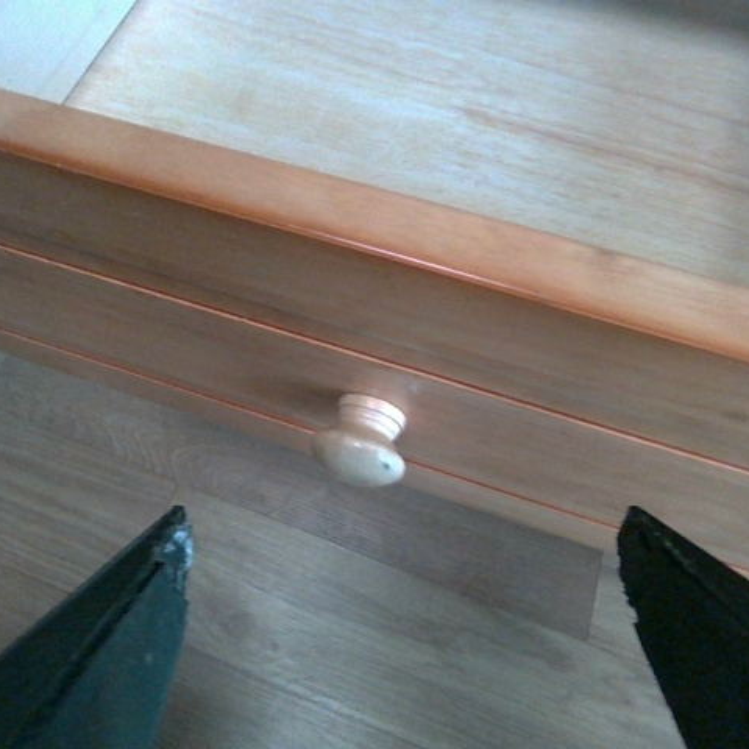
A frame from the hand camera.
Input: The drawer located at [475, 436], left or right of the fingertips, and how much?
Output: 26 millimetres to the right or so.
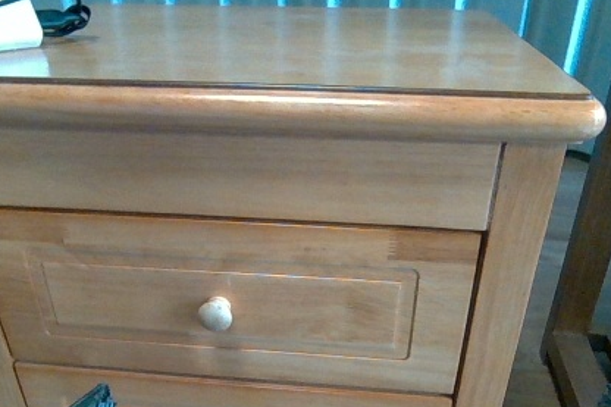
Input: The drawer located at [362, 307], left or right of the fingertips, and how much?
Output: 39 millimetres to the right or so.
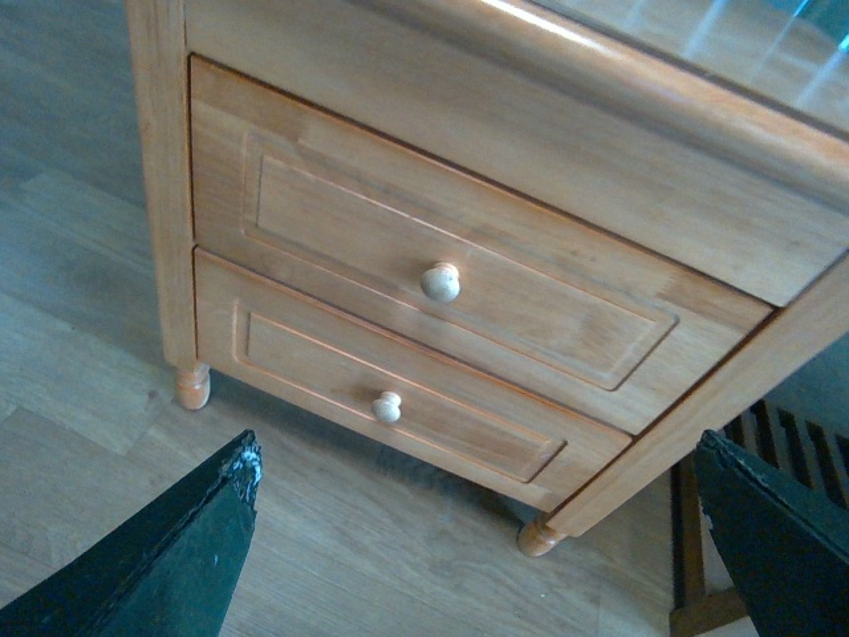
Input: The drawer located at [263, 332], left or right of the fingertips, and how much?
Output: 147 millimetres to the left or so.
